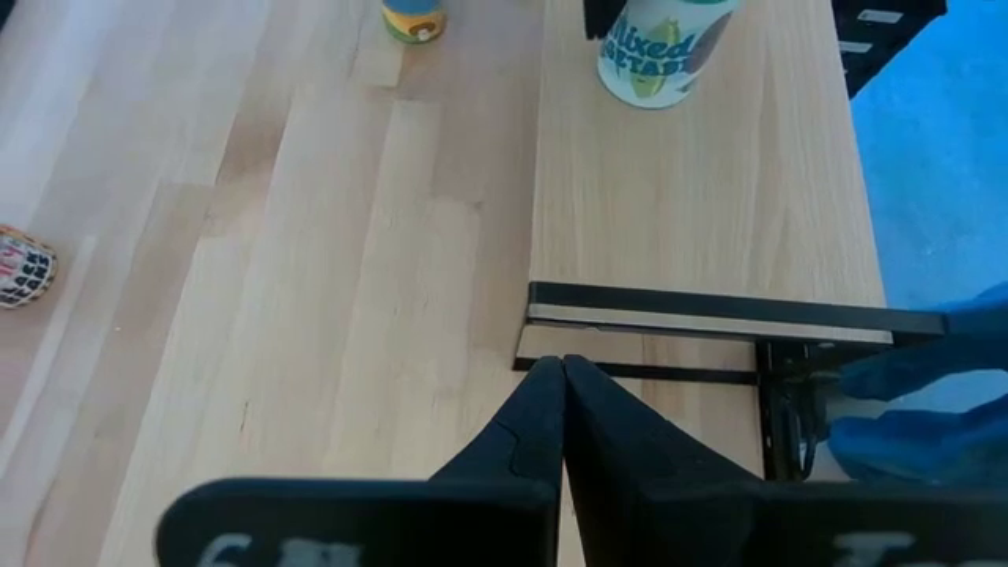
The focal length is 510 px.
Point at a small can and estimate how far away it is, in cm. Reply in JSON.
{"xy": [25, 254], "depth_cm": 38.8}
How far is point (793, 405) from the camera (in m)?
0.387
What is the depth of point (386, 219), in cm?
44.2
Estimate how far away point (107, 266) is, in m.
0.417
